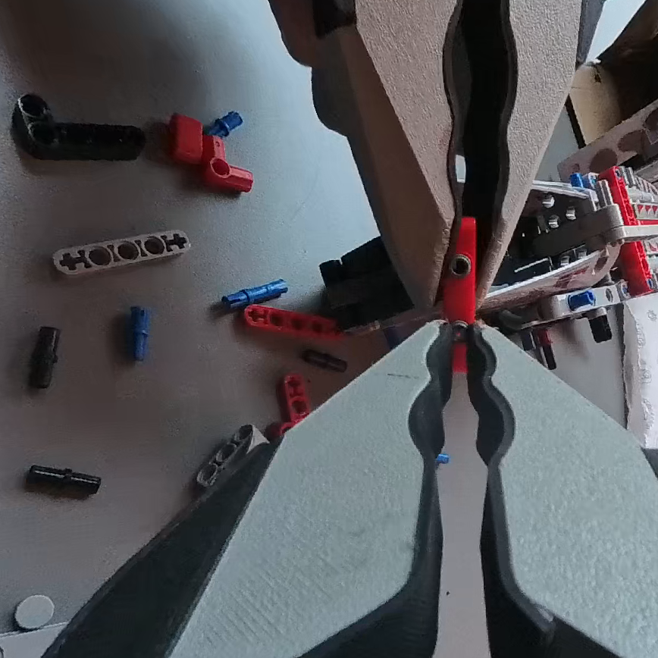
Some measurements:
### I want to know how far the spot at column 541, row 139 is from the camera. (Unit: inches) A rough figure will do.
6

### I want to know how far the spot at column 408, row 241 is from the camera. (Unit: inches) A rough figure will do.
6

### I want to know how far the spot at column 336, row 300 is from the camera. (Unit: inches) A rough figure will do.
8

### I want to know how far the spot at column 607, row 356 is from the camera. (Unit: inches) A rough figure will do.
13

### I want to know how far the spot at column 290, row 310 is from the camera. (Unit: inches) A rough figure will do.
9

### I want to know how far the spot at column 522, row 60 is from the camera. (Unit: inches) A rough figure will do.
6

